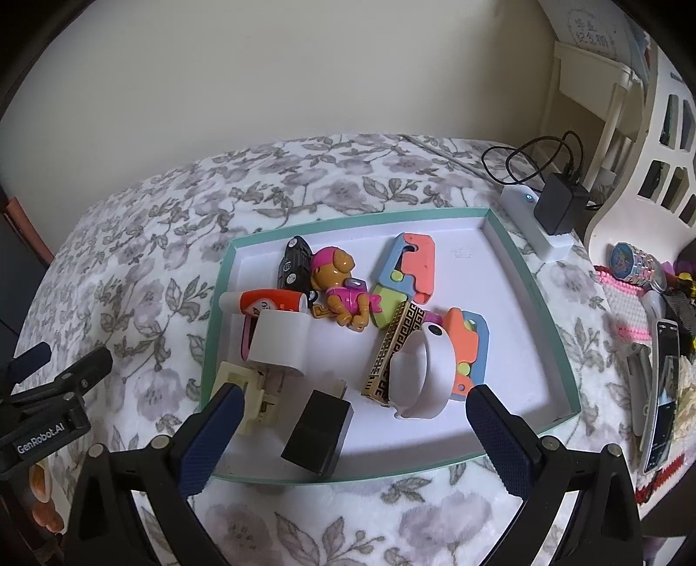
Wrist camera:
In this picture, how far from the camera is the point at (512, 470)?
Around 6.3 centimetres.

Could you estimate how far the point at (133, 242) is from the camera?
33.3 centimetres, roughly.

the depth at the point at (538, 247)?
That's 25.4 centimetres.

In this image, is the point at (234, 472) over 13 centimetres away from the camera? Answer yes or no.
yes

